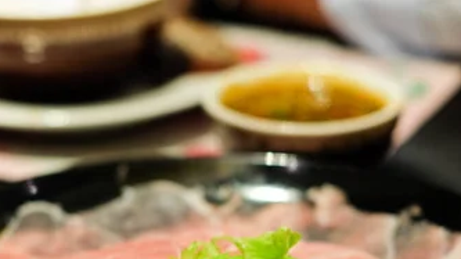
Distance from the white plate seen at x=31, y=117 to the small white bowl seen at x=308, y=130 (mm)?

~149 mm

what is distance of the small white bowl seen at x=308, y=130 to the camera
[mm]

~627 mm

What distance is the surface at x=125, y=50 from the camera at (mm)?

~710 mm

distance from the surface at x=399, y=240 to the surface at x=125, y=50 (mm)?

~226 mm

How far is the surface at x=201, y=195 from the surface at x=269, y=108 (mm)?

~113 mm

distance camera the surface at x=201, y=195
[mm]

~582 mm

